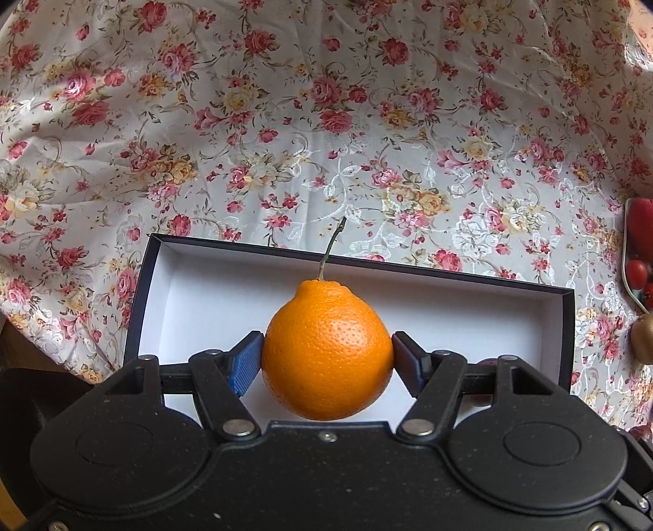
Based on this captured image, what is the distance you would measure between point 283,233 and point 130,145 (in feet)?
0.493

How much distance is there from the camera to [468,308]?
21.1 centimetres

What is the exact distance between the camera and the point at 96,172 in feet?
0.604

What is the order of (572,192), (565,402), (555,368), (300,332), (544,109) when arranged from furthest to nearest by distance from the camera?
(572,192) → (544,109) → (555,368) → (300,332) → (565,402)

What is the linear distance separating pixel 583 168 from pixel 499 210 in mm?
153

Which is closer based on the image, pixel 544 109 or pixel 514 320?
pixel 514 320

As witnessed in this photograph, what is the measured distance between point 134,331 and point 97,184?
125 mm

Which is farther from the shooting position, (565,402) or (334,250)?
(334,250)

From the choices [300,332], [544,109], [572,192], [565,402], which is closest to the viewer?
[565,402]

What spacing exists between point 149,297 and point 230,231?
3.26 inches

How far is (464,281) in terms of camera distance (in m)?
0.185

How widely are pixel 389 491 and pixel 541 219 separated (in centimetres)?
28.9

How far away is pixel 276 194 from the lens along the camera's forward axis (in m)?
0.245

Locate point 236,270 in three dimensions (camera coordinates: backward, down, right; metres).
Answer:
(-0.222, 0.003, -0.069)

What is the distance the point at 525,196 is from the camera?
9.75 inches

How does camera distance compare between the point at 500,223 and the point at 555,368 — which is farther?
the point at 500,223

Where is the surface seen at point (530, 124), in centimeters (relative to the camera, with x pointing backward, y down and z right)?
(-24.1, -14.7, 20.9)

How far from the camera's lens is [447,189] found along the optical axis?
249mm

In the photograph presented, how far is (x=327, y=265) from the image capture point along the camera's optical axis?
0.195 m

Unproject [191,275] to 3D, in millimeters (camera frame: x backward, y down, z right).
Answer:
(-222, 7, -108)

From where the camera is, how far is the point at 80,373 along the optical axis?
217 mm

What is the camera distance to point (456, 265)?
22.7 centimetres

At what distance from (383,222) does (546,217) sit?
0.169m
